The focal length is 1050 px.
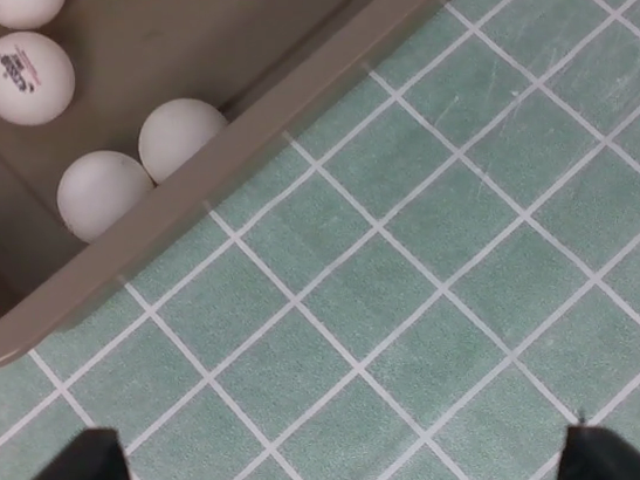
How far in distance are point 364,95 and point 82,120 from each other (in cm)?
12.8

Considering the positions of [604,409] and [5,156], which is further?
[5,156]

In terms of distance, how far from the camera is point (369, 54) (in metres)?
0.377

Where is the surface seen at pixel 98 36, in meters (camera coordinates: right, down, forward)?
(-0.103, -0.095, 0.493)

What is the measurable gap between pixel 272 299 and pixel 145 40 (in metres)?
0.141

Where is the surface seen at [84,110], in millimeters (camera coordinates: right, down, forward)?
(-107, -59, 480)

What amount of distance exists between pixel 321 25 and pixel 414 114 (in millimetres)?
62

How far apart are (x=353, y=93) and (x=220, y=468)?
0.174m

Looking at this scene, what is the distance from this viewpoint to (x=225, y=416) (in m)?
0.427

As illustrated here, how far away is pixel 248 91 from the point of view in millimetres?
475

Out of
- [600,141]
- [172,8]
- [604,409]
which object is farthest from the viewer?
[172,8]

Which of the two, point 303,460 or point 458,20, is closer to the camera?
point 303,460

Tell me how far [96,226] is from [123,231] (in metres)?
0.080

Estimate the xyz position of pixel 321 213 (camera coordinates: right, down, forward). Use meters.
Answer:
(0.000, -0.011, 0.453)

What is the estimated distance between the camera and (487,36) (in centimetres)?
47.5

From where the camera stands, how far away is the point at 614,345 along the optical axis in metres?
0.422

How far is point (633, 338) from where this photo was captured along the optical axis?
1.383 ft

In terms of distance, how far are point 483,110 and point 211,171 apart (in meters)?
0.151

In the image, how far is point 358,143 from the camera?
1.519 ft

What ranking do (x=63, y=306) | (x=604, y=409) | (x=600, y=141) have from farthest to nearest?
1. (x=600, y=141)
2. (x=604, y=409)
3. (x=63, y=306)

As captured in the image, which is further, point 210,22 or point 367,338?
point 210,22

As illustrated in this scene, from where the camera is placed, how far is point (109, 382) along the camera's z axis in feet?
1.432

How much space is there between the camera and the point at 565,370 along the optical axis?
0.420m
